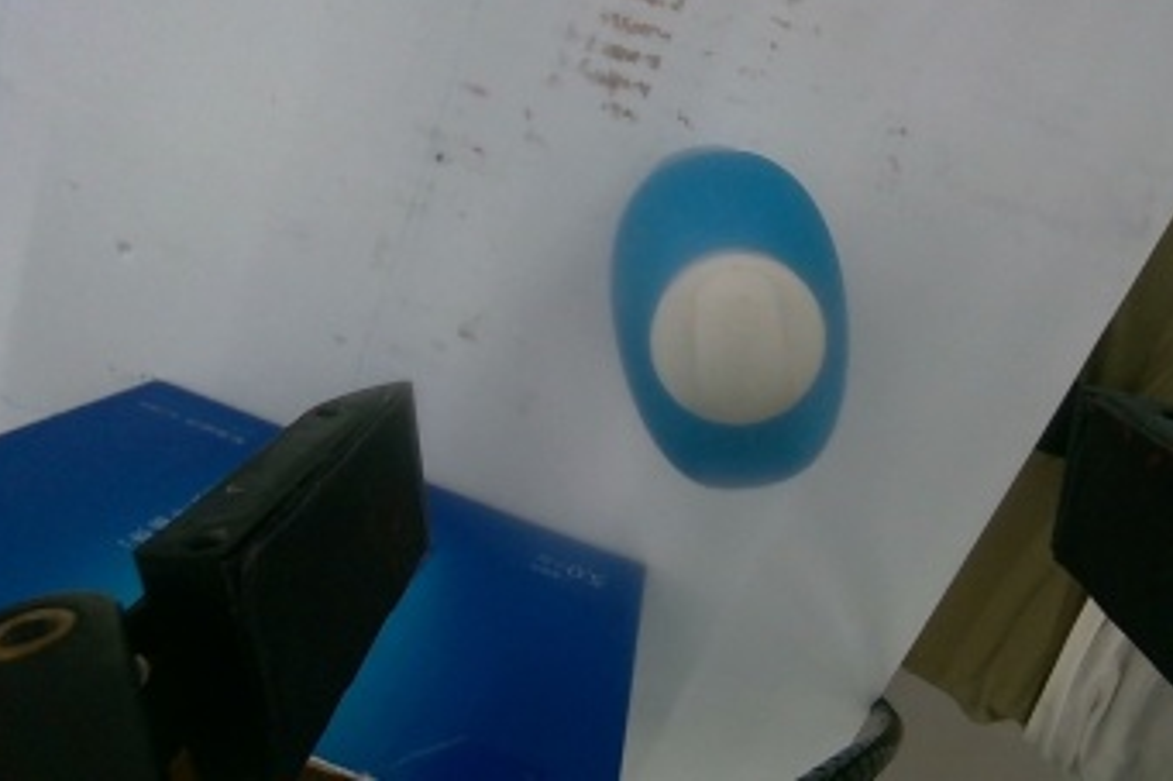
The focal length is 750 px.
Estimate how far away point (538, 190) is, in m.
0.32
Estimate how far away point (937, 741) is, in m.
1.02
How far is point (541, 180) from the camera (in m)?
0.32
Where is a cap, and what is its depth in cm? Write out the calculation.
Pixel: (734, 338)
Endpoints: (651, 338), (823, 338)
Size in pixels = 823 - 651 = 172 px
True size ≈ 3.1 cm
Distance = focal length × true size / size in pixels = 750 × 3.1 / 172 = 13.5 cm
